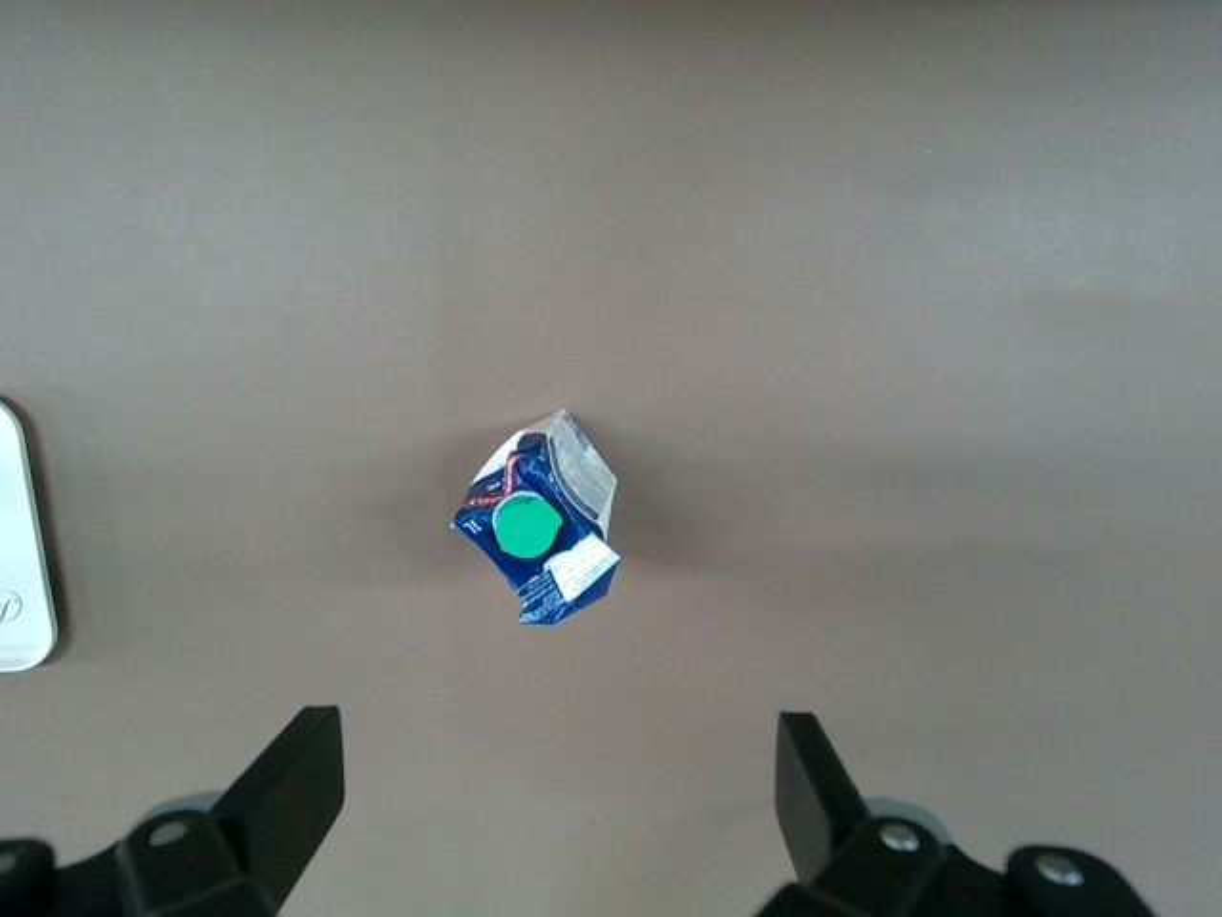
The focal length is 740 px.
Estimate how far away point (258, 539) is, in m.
0.573
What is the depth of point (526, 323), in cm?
54.7
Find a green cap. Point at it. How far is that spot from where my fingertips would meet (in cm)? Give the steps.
Where the fingertips would meet: at (567, 730), depth ≈ 16.4 cm
Green cap: at (527, 520), depth ≈ 37.7 cm
Forward = object depth - fingertip depth = 37.7 - 16.4 = 21.3 cm
Right of the fingertips ≈ -3.4 cm
Down from the fingertips ≈ -3.0 cm
Total distance = √(forward² + right² + down²) = √(21.3² + (-3.4)² + (-3.0)²) = 21.8 cm
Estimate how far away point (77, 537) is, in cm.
56.9
